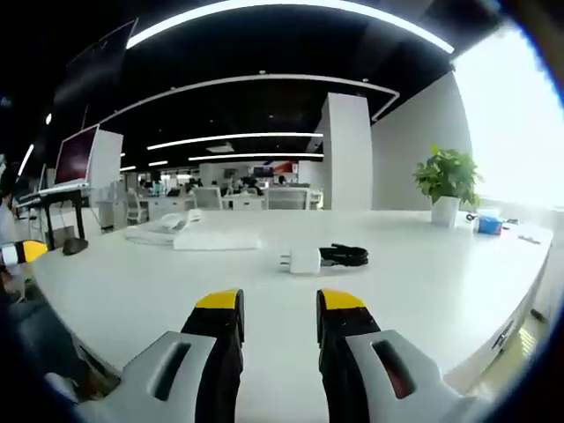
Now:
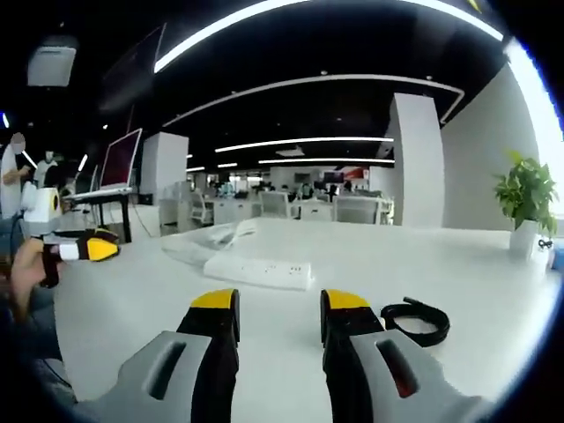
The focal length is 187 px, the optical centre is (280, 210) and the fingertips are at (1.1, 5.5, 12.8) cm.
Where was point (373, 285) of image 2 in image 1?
[317, 258]
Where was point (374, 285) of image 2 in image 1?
[318, 257]
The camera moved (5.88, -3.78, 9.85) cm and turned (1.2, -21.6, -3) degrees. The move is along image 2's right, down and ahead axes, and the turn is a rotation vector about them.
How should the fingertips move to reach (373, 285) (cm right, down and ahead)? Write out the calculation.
In image 1: (317, 258)
Lens distortion: too large to triangulate
Estimated depth ≈ 29.7 cm
Right of the camera ≈ 17.2 cm
Down from the camera ≈ 14.0 cm
From the fingertips = (right, down, depth) - fingertips = (17.2, 14.0, 29.7) - (1.1, 5.5, 12.8) = (16.1, 8.5, 16.9) cm
Between the fingers? no
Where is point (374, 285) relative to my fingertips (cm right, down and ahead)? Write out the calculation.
In image 1: (318, 257)
Lens distortion: too large to triangulate
Estimated depth ≈ 29.7 cm
Right of the camera ≈ 17.4 cm
Down from the camera ≈ 14.0 cm
From the fingertips = (right, down, depth) - fingertips = (17.4, 14.0, 29.7) - (1.1, 5.5, 12.8) = (16.3, 8.5, 16.9) cm
Between the fingers? no
